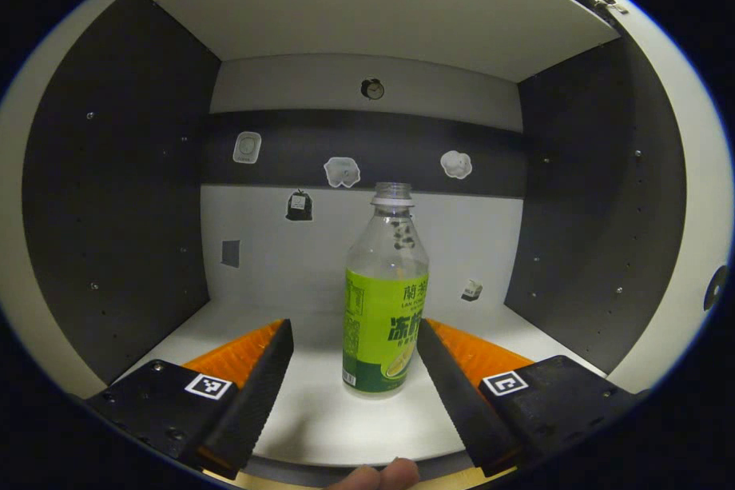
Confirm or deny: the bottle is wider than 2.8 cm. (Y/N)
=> Y
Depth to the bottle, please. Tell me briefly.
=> Approximately 15.2 cm.
